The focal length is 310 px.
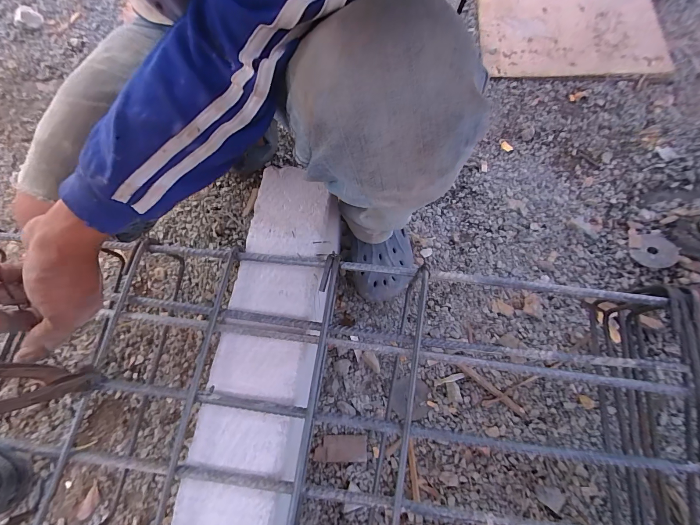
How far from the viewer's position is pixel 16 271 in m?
0.294

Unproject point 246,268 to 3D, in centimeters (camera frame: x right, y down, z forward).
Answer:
(-12.8, 0.8, 38.6)

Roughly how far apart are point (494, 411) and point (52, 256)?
59.0cm

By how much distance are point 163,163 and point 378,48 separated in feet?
0.673

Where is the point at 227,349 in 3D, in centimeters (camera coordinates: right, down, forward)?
(-13.8, 9.8, 35.2)

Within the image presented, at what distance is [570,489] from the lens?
460mm

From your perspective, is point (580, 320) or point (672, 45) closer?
point (580, 320)

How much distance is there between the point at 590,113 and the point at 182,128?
29.68 inches

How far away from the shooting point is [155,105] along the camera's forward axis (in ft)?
0.813

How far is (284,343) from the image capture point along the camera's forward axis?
35.8cm

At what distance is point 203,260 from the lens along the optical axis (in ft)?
2.019

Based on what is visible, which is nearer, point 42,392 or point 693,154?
point 42,392

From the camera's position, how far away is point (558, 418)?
19.52 inches

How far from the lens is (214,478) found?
303 mm

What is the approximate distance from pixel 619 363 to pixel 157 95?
49.0 cm

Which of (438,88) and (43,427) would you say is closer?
(438,88)

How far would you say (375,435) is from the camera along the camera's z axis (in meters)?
0.495

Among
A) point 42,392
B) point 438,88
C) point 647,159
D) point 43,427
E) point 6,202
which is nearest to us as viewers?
point 438,88

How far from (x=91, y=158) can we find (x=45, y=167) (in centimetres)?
21.5

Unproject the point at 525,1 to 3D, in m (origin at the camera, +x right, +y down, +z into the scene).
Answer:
(0.405, -0.604, 0.724)

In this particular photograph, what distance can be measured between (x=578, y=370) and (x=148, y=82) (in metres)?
0.469

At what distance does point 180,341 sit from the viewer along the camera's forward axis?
0.563 metres

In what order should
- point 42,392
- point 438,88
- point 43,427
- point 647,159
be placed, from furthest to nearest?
point 647,159 → point 43,427 → point 42,392 → point 438,88
